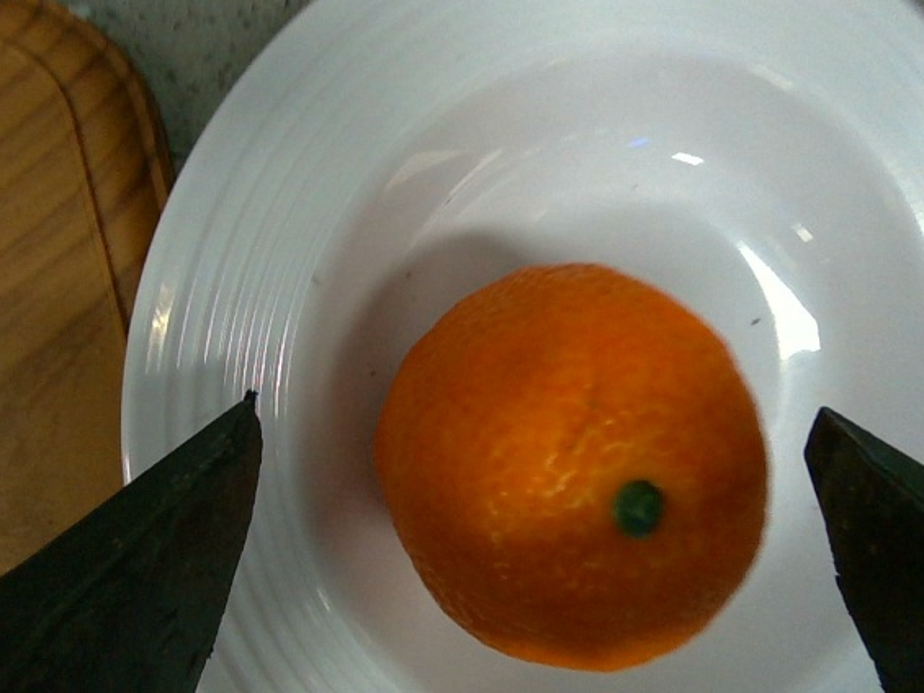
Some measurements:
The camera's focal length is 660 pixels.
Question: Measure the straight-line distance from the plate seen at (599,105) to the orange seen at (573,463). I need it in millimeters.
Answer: ~90 millimeters

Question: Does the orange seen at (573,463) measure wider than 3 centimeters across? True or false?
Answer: true

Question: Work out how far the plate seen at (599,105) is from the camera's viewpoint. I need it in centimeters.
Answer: ~14.9 centimeters

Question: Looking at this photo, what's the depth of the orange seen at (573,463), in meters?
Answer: ~0.092 meters

